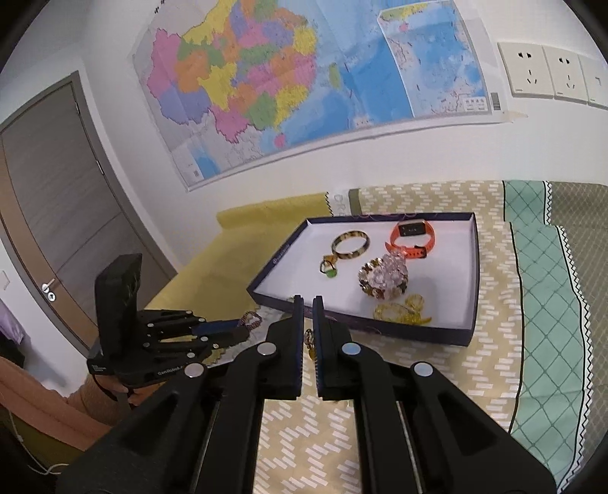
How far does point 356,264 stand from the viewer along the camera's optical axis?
327 millimetres

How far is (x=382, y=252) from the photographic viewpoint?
32.4 centimetres

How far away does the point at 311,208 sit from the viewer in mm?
503

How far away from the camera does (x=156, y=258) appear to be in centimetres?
133.5

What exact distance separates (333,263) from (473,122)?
31.8 cm

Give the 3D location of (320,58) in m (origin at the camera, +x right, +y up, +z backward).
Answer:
(0.025, 0.316, -0.304)

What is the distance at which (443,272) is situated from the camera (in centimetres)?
24.9

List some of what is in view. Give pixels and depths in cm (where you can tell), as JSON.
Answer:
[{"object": "map", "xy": [304, 76], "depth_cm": 34.1}, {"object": "door", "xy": [49, 190]}]

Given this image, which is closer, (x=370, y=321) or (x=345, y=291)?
(x=370, y=321)

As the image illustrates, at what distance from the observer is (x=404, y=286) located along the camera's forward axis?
254 mm

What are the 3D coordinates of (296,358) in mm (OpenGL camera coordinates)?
(-3, -41, -77)

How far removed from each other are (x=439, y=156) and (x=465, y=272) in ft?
0.661

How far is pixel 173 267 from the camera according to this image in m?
1.431

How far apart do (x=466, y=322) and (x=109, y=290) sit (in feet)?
1.051

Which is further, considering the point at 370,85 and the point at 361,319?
the point at 370,85

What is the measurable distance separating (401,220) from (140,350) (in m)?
0.370

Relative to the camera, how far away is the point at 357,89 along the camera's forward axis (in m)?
0.317

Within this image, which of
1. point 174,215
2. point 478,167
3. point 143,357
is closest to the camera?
point 143,357
